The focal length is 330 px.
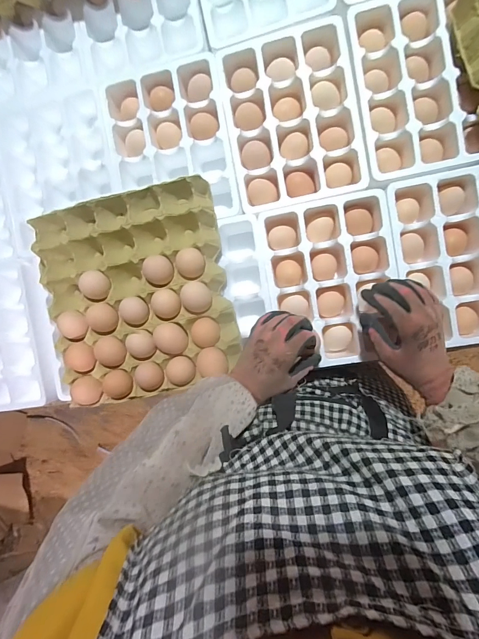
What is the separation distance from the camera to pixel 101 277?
487mm

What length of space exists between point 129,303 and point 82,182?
0.727 feet

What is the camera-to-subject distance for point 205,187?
0.481 metres

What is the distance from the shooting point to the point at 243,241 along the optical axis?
56.4 cm

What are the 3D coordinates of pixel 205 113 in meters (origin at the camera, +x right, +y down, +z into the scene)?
(-0.053, -0.317, 0.511)

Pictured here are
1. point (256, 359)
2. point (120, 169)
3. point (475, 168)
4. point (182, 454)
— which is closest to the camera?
point (182, 454)

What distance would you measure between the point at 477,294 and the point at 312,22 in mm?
451

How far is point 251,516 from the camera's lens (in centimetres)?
21.2

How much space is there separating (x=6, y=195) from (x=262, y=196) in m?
0.417

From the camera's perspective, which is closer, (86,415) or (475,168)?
(475,168)

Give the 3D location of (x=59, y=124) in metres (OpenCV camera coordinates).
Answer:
(-0.287, -0.310, 0.528)

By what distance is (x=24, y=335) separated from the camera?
551mm

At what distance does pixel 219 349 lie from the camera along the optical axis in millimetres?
469

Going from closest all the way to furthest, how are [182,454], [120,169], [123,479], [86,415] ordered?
[123,479]
[182,454]
[120,169]
[86,415]

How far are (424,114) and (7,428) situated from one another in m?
1.827

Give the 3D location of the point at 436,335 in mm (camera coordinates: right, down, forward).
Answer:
(234, 19, 394)

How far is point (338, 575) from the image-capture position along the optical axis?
0.174m

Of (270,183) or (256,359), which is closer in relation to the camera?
(256,359)

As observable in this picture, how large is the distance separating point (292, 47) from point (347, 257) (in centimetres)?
32.0

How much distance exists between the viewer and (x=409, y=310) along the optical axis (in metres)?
0.401

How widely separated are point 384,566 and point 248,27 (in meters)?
0.642

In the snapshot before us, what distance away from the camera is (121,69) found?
1.695ft

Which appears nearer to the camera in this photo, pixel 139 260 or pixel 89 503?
pixel 89 503
